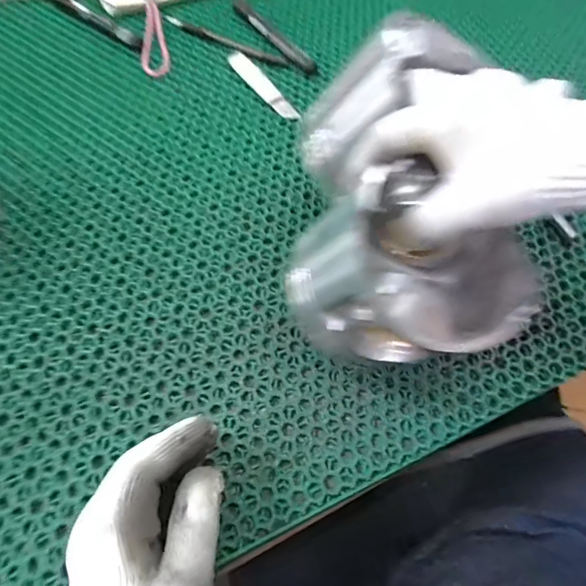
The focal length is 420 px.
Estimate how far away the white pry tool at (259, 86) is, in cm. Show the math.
Opposite edges: (232, 53), (296, 120)
Physical size across the view ≈ 9.7 cm
Size in the image = √((296 - 232)² + (120 - 53)²) = 93 px
Distance from the camera = focal length · physical size / size in the image = 420 · 9.7 / 93 = 43.8 cm
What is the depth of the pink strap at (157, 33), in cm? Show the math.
Opposite edges: (151, 0), (151, 77)
Physical size across the view ≈ 8.8 cm
Size in the image = 77 - 0 = 77 px
Distance from the camera = focal length · physical size / size in the image = 420 · 8.8 / 77 = 48.0 cm
